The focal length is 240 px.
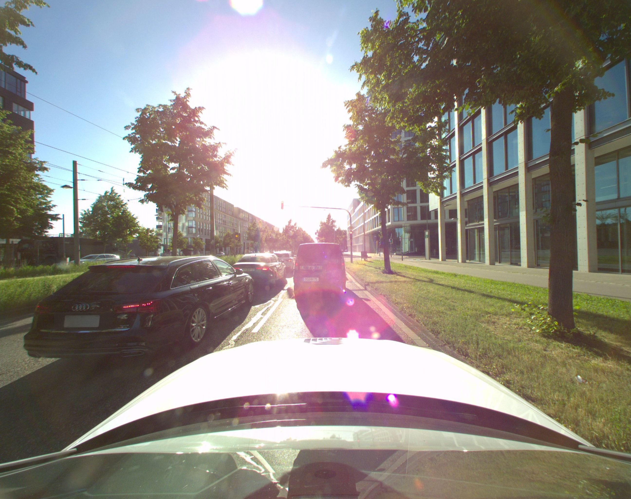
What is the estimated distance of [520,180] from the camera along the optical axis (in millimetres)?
17024

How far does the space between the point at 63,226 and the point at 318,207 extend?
32436mm

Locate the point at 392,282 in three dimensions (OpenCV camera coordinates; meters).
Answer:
(2.96, 1.37, 9.61)

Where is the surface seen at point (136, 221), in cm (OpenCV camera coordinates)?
(-1885, -272, 2424)

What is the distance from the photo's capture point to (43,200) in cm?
2560

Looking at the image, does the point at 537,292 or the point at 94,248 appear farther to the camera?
the point at 94,248

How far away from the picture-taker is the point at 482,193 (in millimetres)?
23107

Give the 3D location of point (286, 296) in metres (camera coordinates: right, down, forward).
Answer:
(-1.07, 1.54, 7.62)

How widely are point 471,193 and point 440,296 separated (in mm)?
20882

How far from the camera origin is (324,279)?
7558 mm

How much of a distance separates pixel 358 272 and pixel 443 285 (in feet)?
18.1

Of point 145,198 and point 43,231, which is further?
point 43,231

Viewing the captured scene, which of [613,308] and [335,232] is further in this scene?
[335,232]

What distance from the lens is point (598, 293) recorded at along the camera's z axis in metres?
7.70

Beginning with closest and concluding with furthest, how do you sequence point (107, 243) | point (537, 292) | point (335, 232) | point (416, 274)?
point (537, 292) < point (416, 274) < point (107, 243) < point (335, 232)

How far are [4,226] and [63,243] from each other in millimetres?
7805

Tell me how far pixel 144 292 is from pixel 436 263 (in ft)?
83.0

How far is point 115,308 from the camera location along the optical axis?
2.91 m

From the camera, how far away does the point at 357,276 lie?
12302mm

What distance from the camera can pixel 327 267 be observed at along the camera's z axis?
7.56m

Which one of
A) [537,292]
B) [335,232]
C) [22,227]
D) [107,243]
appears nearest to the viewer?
[537,292]

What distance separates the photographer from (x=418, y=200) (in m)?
48.0

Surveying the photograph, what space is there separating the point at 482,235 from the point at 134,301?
94.2 ft
